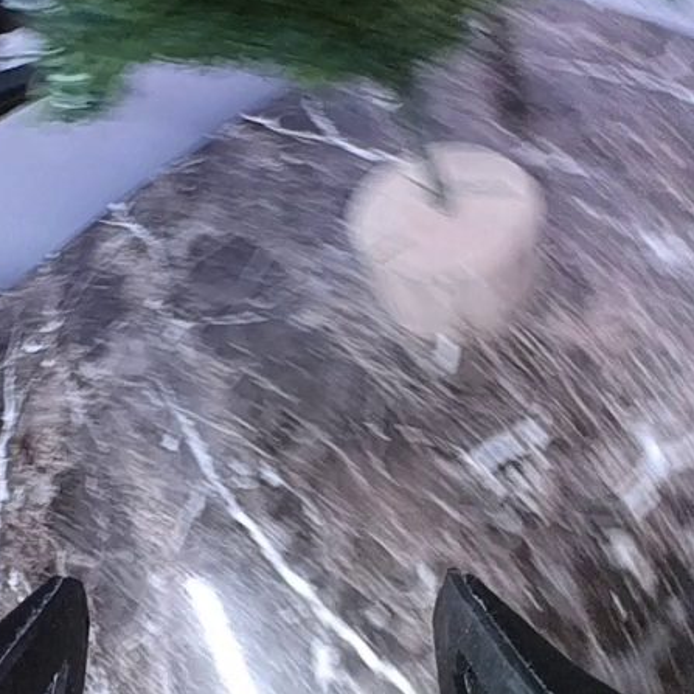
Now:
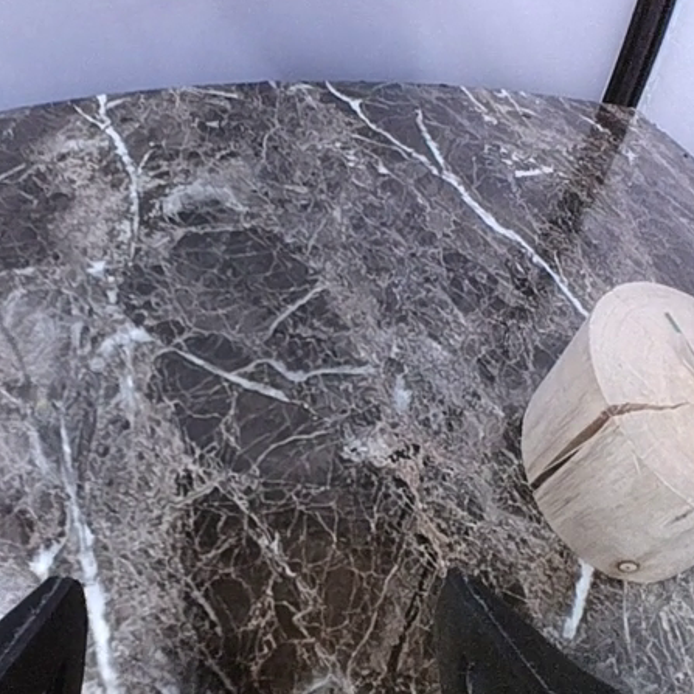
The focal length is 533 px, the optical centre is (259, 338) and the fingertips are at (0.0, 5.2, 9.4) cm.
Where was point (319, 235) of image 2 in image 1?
[263, 225]
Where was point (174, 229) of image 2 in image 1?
[189, 263]
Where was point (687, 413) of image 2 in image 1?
[431, 234]
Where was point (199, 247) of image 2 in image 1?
[204, 266]
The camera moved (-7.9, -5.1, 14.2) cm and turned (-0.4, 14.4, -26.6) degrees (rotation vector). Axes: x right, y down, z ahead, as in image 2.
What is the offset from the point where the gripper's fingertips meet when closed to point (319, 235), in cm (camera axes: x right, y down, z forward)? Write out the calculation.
In image 1: (263, 225)
Lens distortion: small
Corrected for the turn = (263, 225) rotated by (0.4, -14.4, 26.6) degrees = (184, 202)
Shift in x = 184 − 319 = -135 px
Pixels from centre = 184 − 259 = -75 px
Depth = (focal length × move right − pixels from centre × move ahead) ÷ shift = (533 × (-7.9) − (-75) × 14.2) ÷ (-135) = (-4210.7 − (-1065)) ÷ (-135) = -3145.7 ÷ (-135) = 23.3 cm
Right of the camera = (x − centre x) × depth ÷ focal length = (319 − 259) × 23.3 ÷ 533 = 2.6 cm
Down from the camera = (y − centre y) × depth ÷ focal length = (235 − 338) × 23.3 ÷ 533 = -4.5 cm
From the fingertips = (right, down, depth) − fingertips = (2.6, -4.5, 23.3) − (0.0, 5.2, 9.4) = (2.6, -9.7, 13.9) cm
Between the fingers? no
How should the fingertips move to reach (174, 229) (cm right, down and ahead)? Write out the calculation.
In image 1: (189, 263)
Lens distortion: small
Corrected for the turn = (189, 263) rotated by (0.4, -14.4, 26.6) degrees = (96, 198)
Shift in x = 96 − 174 = -78 px
Pixels from centre = 96 − 259 = -163 px
Depth = (focal length × move right − pixels from centre × move ahead) ÷ shift = (533 × (-7.9) − (-163) × 14.2) ÷ (-78) = (-4210.7 − (-2314.6)) ÷ (-78) = -1896.1 ÷ (-78) = 24.3 cm
Right of the camera ≈ -4.0 cm
Down from the camera ≈ -5.1 cm
From the fingertips = (right, down, depth) − fingertips = (-4.0, -5.1, 24.3) − (0.0, 5.2, 9.4) = (-4.0, -10.3, 14.9) cm
Between the fingers? no
